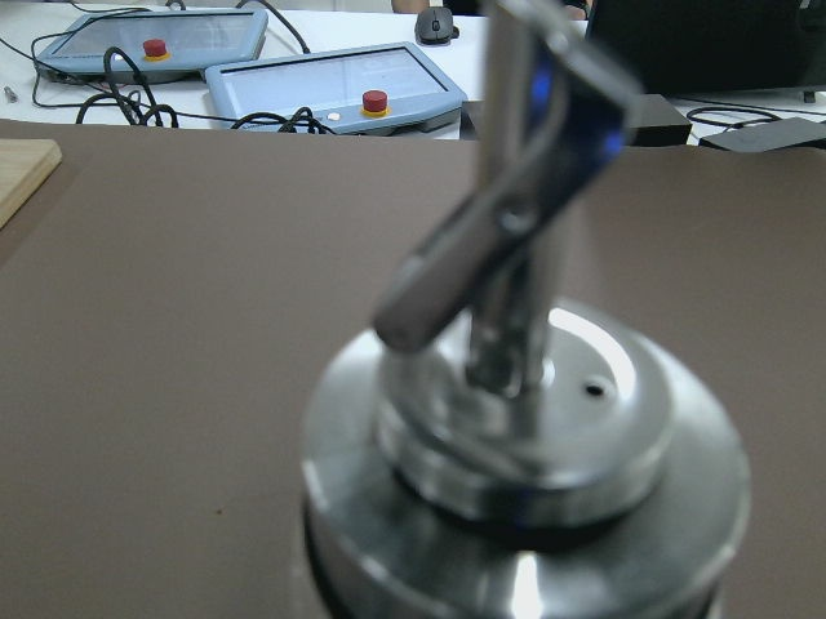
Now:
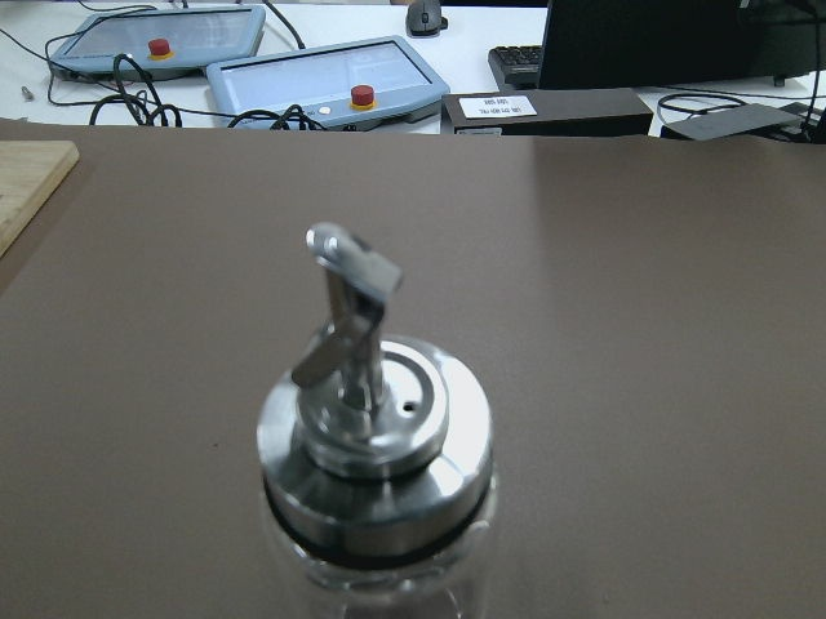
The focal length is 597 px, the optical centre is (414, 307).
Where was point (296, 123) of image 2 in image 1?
[304, 128]
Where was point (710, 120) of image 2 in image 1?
[750, 134]
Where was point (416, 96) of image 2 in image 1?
[431, 103]
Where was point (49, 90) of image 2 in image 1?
[34, 92]
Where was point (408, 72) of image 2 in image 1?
[421, 79]
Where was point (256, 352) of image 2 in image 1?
[268, 388]
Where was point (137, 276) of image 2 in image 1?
[125, 294]
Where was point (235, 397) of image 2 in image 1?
[244, 446]
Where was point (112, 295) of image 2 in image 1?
[95, 317]
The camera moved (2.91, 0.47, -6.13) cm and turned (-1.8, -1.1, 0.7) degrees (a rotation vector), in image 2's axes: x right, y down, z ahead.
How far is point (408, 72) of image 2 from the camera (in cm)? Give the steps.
Same point in image 1: (421, 79)
Lens distortion: small
Without the rotation = (421, 79) rotated by (1.8, 1.1, -0.7) degrees = (430, 57)
Parallax in x = 430 - 408 = 22 px
Pixels from centre = 430 - 414 = 16 px
Depth = (focal length * move right - pixels from centre * move ahead) / parallax = (597 * 2.91 - 16 * (-6.13)) / 22 = (1737.27 - (-98.08)) / 22 = 1835.35 / 22 = 83.4 cm
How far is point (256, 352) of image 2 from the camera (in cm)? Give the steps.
Same point in image 1: (268, 388)
Lens distortion: small
Without the rotation = (268, 388) rotated by (1.8, 1.1, -0.7) degrees = (281, 370)
Parallax in x = 281 - 256 = 25 px
Pixels from centre = 281 - 414 = -133 px
Depth = (focal length * move right - pixels from centre * move ahead) / parallax = (597 * 2.91 - (-133) * (-6.13)) / 25 = (1737.27 - 815.29) / 25 = 921.98 / 25 = 36.9 cm
